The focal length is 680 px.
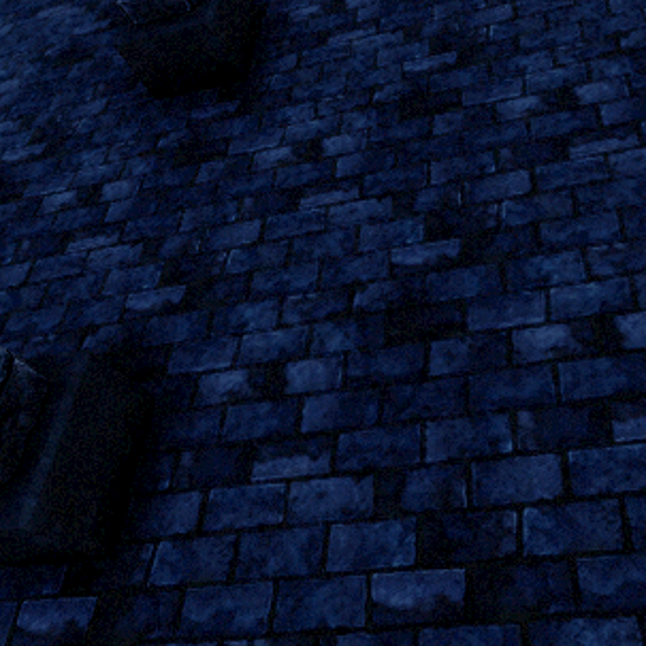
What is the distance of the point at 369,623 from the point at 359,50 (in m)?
3.42

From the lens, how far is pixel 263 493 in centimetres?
300

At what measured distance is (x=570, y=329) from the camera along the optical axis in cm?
276

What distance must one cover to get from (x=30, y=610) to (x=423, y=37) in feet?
11.9

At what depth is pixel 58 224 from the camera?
4.60 meters

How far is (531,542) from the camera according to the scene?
2.42 meters

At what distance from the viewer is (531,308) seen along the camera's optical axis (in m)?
2.89

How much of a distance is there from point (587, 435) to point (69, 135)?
13.8 feet

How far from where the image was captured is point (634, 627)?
2.16 m

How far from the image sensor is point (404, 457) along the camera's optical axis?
2.80 metres

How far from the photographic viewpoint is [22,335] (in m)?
4.15

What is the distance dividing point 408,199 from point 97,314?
1789 mm

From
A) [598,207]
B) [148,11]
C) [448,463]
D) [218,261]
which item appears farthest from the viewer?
[148,11]

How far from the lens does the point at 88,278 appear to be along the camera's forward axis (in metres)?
4.20

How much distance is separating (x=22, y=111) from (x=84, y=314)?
242 centimetres

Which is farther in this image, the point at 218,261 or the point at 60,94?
the point at 60,94

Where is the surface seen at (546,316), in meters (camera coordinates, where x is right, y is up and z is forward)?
(0.97, 0.03, 2.84)

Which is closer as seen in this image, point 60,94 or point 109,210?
point 109,210

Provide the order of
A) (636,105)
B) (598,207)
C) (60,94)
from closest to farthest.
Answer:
(598,207), (636,105), (60,94)

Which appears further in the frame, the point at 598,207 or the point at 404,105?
the point at 404,105

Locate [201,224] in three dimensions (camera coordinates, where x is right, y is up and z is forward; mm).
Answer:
(-659, 580, 4072)

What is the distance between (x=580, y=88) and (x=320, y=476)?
241cm

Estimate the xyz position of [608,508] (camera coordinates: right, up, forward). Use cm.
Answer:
(102, -66, 236)
